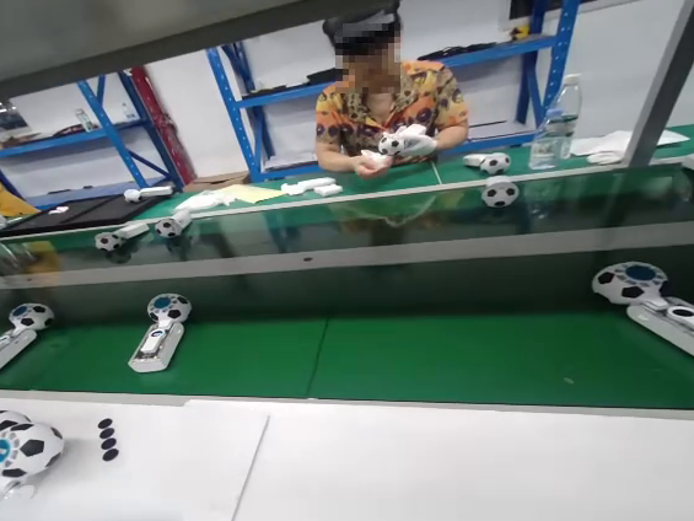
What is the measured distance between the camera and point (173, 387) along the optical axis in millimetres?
476

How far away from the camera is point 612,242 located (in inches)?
41.16

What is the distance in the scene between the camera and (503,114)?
3.435m

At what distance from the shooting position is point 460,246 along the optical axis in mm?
1251

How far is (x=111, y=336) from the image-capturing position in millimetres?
633

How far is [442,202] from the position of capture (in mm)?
1433

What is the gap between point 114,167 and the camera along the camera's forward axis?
3.733 metres

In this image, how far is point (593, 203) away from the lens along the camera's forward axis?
115.2 centimetres
